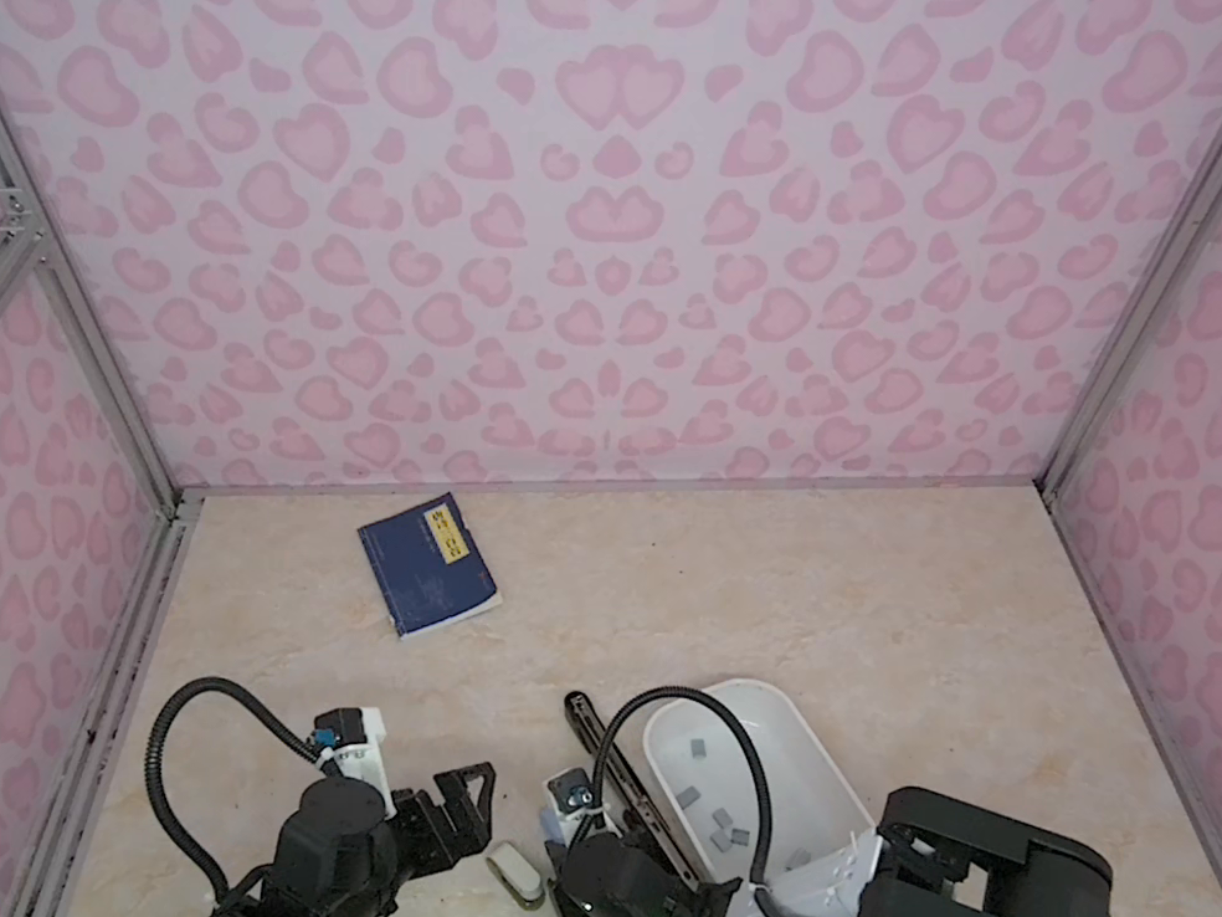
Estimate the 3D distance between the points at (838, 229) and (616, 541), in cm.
43.9
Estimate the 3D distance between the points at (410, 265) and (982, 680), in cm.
78.9
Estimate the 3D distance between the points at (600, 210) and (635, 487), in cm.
38.1
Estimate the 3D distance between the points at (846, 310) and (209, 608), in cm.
83.3
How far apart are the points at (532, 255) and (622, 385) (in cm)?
20.6
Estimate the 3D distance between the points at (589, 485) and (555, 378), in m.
0.172
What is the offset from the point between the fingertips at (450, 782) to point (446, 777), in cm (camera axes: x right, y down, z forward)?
0.9, -2.6, -9.6
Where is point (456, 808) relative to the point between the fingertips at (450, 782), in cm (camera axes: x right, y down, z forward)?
1.7, -0.3, -9.9
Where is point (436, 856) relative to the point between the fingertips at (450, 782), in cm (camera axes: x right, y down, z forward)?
0.2, 3.4, -10.3
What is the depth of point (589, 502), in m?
1.226
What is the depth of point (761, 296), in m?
1.060
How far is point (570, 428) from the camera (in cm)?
119.4
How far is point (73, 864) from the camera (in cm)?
93.4
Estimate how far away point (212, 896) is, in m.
0.633
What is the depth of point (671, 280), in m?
1.042
